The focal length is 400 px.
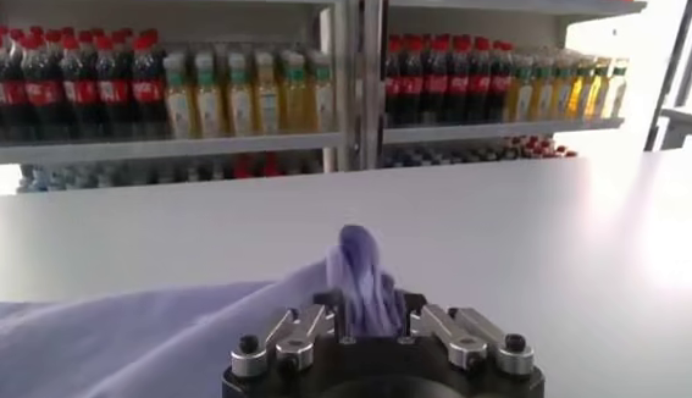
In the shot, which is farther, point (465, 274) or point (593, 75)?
point (593, 75)

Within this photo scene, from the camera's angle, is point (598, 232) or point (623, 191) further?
point (623, 191)

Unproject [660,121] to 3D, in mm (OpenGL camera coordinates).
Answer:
(982, 241, -1251)

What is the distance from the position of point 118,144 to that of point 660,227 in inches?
40.88

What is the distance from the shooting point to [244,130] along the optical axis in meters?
1.049

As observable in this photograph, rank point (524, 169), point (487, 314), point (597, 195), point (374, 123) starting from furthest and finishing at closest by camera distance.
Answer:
point (374, 123) > point (524, 169) > point (597, 195) > point (487, 314)

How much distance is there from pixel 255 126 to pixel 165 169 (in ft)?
1.257

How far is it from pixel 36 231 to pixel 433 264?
1.281 feet

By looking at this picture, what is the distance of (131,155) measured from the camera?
0.977 m

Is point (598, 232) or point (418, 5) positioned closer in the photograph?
point (598, 232)

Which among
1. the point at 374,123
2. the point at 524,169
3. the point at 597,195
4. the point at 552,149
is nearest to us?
the point at 597,195

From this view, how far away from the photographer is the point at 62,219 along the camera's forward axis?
1.386 feet

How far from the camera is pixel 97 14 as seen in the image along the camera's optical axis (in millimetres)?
1156

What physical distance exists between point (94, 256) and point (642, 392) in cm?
42.4

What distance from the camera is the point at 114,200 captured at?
468 millimetres

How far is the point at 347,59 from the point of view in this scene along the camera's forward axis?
1011 mm

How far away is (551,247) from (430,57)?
0.868 meters

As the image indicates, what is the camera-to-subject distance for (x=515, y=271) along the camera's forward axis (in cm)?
35.3

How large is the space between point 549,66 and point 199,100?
1.031 m

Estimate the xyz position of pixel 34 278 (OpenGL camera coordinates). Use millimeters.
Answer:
(-255, -65, -324)

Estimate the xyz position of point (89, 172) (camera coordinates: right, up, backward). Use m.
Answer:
(-0.722, 0.074, -1.122)

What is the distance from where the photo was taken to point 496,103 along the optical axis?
1232mm

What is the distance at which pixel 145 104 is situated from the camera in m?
0.967
